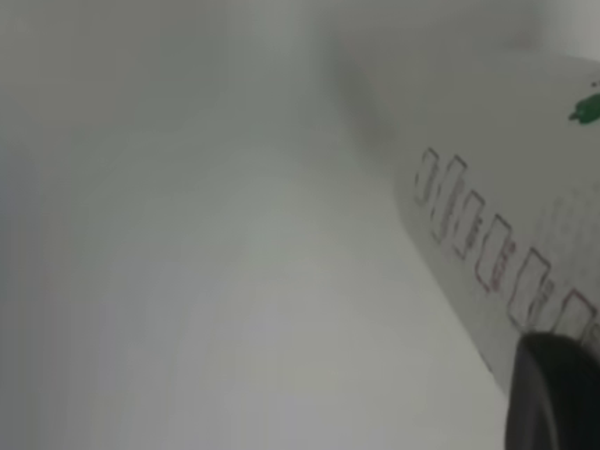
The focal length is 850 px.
(1) What is the distance between the camera and point (192, 296)?
[A] 18.8 centimetres [B] 39.3 centimetres [C] 27.2 centimetres [D] 13.0 centimetres
Solution: [C]
(2) how far away is point (290, 78) from the camera in this shot
[A] 48.6 centimetres [B] 25.9 centimetres [C] 13.8 centimetres
Solution: [B]
(3) Not the pixel distance, the real one: how far is point (290, 78) from point (132, 304)?
[A] 21.1 centimetres [B] 8.7 centimetres [C] 13.5 centimetres [D] 5.5 centimetres
Solution: [B]
